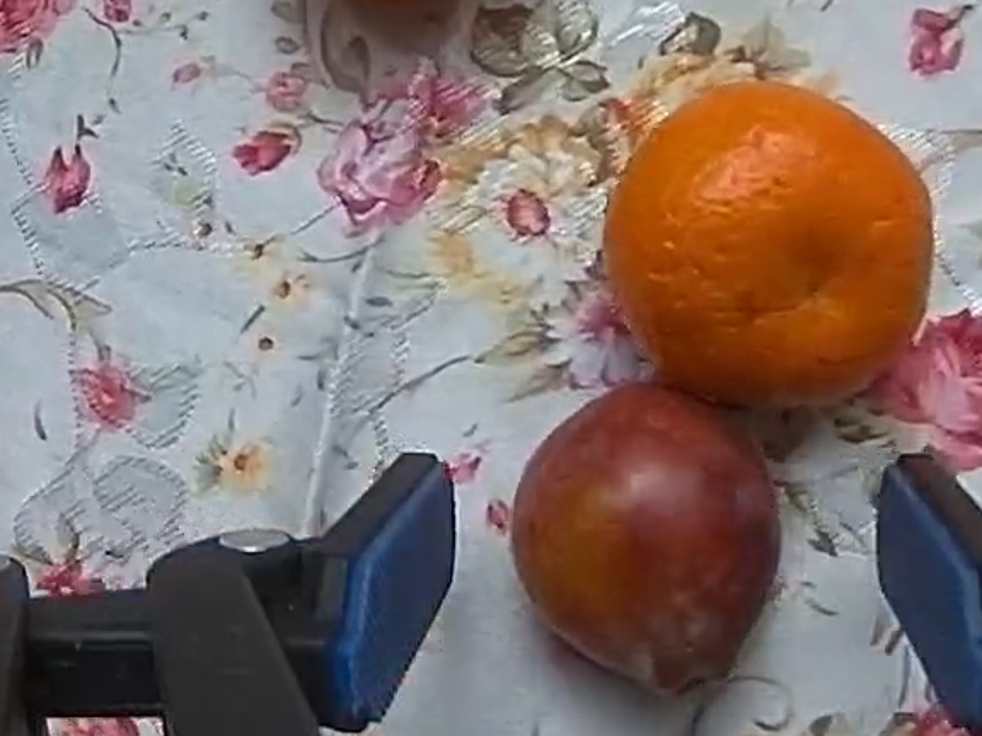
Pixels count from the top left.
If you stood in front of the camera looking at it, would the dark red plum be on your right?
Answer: no
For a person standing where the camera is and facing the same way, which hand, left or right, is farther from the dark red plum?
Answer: left
